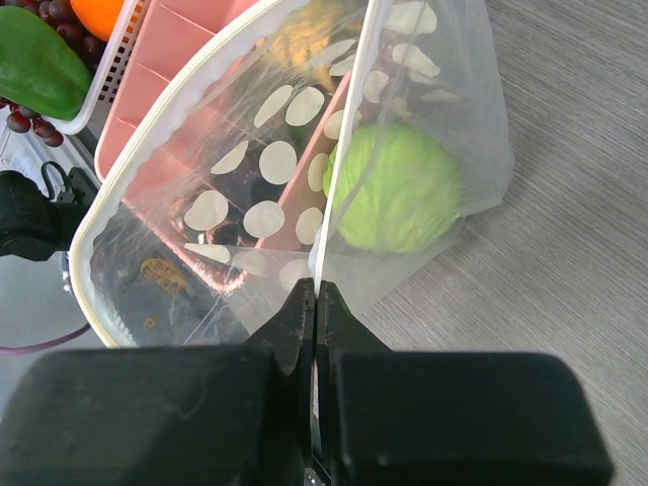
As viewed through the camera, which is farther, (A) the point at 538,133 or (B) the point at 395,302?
(B) the point at 395,302

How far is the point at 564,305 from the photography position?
284 mm

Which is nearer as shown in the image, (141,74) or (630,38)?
(630,38)

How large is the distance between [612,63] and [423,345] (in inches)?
9.77

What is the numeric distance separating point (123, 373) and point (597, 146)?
328mm

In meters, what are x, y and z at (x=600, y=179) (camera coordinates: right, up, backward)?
(0.192, 0.044, -0.274)

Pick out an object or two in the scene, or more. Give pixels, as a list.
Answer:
- bag (254,162)
- green food (394,186)
- zipper strip (342,153)

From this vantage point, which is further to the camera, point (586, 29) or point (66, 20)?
point (66, 20)

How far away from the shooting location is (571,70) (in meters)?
0.283

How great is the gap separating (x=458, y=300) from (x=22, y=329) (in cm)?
68.1

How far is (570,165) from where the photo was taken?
28.3 cm

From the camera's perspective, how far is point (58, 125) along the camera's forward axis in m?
0.408

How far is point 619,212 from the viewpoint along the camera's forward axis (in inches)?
10.60

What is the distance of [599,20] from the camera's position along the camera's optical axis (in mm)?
275

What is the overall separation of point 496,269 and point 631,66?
0.164m

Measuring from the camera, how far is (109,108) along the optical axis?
1.332ft

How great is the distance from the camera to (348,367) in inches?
1.42

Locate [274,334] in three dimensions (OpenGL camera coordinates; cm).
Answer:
(-1.2, -2.1, -9.1)
